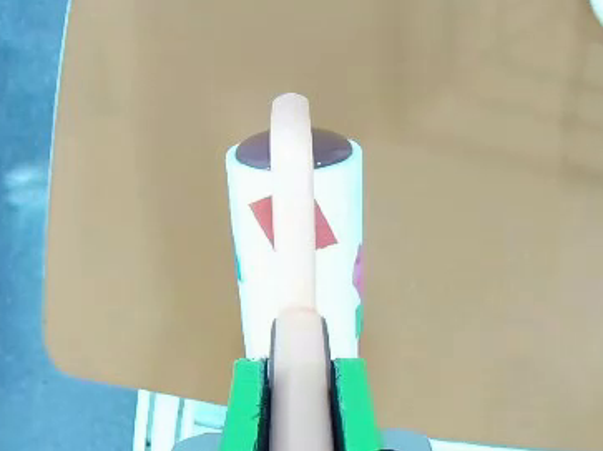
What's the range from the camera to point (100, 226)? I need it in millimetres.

440 millimetres.

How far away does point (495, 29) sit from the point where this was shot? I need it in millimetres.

399 millimetres.

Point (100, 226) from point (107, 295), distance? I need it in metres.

0.056 metres.

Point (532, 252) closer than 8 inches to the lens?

No.

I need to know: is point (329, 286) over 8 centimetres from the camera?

Yes.

